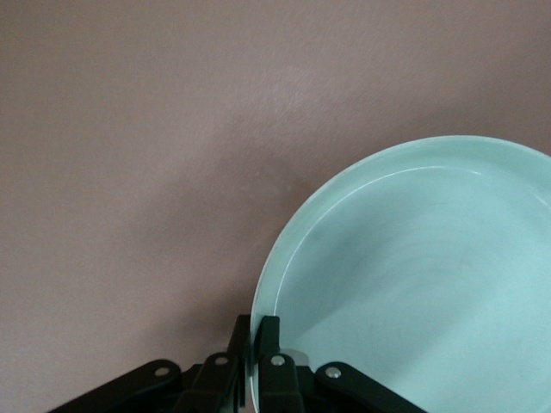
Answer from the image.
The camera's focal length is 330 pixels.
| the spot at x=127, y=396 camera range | 3.8 inches |
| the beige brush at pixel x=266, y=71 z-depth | Beige brush not visible |
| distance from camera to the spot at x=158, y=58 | 6.0 inches |
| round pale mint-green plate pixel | x=413, y=285 |
